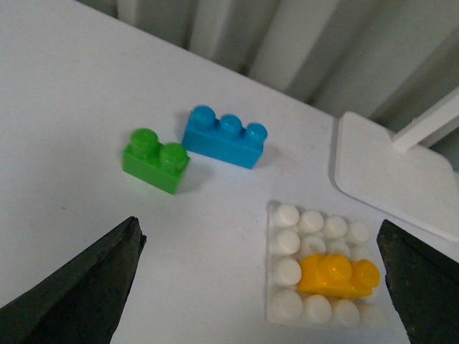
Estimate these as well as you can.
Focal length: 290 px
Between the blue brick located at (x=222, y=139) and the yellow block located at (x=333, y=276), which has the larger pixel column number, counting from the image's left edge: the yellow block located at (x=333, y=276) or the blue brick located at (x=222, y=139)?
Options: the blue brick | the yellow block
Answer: the yellow block
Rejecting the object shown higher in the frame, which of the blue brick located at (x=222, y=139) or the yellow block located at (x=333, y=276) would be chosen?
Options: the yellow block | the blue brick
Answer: the yellow block
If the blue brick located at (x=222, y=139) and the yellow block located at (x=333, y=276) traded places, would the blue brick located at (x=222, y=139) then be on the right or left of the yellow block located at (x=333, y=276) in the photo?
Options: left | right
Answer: right
